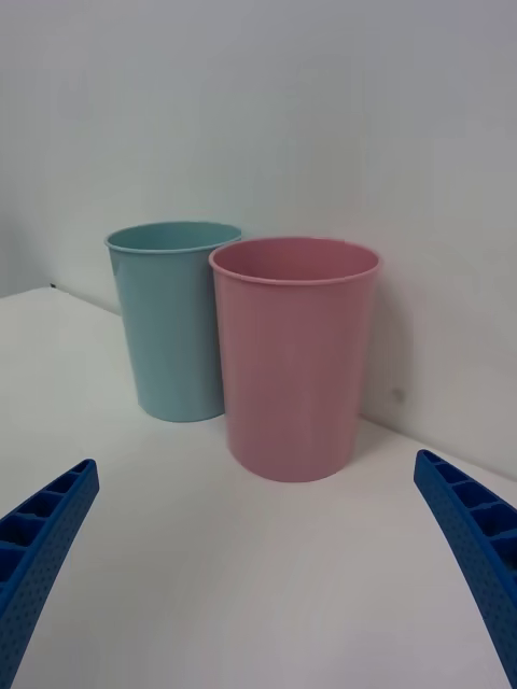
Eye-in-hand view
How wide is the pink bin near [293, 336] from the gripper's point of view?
roughly 138 mm
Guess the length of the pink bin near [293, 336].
roughly 263 mm
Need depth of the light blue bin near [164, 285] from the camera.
roughly 447 mm
